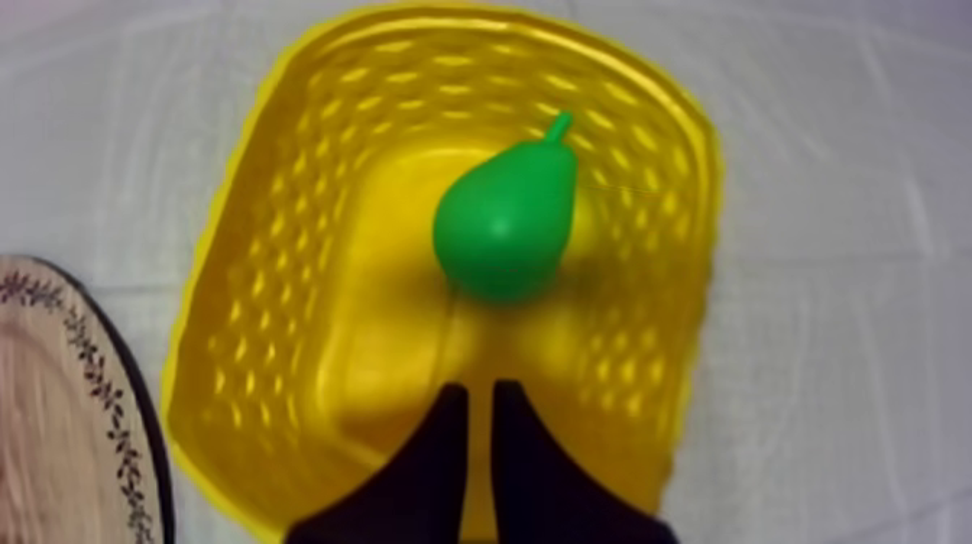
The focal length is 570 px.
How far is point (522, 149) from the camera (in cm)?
25.0
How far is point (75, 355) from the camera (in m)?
0.262
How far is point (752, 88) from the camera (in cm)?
32.6
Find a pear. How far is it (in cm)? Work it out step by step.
Pixel: (508, 224)
Endpoints: (444, 269), (576, 186)
Apparent size = √((576 − 444)² + (269 − 186)²) = 156 px
Real size ≈ 7.1 cm
Distance from the camera = focal length × real size / apparent size = 570 × 7.1 / 156 = 25.9 cm
